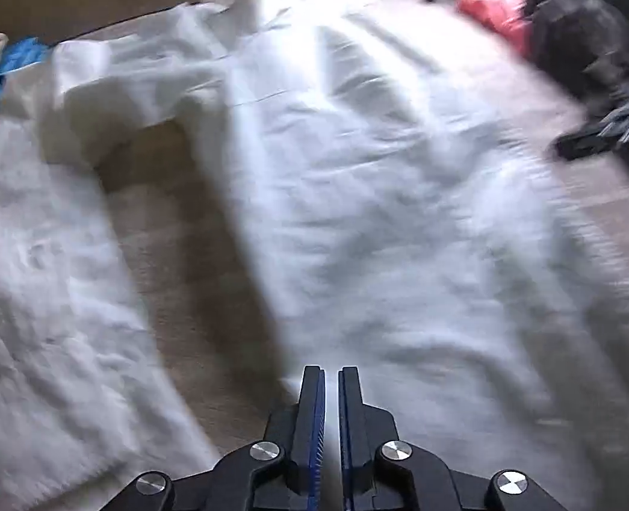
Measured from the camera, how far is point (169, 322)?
5.99 inches

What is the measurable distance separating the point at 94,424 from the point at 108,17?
43.3cm

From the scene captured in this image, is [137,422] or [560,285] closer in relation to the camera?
[137,422]

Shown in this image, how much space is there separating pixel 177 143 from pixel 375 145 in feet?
0.388

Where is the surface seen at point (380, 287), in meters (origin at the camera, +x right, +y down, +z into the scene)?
(0.028, 0.014, 0.158)

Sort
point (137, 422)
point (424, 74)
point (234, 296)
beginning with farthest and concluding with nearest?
1. point (424, 74)
2. point (234, 296)
3. point (137, 422)

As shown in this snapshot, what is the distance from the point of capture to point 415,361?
0.141m

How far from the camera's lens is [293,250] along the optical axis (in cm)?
15.8

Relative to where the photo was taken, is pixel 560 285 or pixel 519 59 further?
pixel 519 59

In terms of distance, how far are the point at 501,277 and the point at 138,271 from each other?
6.95 inches

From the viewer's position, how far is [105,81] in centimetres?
17.4

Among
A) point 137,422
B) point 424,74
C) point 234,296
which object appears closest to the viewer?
point 137,422

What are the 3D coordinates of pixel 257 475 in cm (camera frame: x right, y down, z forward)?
(-1.2, 4.6, 6.7)

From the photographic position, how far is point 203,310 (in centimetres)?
15.6

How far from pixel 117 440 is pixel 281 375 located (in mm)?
74

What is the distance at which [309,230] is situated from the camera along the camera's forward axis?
0.540 feet

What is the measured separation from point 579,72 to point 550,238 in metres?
0.294

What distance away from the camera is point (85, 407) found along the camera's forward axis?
0.122 m

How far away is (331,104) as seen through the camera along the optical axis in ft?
0.702

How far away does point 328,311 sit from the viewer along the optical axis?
14.9 centimetres

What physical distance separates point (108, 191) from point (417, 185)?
0.173 metres

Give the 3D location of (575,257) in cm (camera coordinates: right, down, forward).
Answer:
(14.3, -0.1, 16.8)
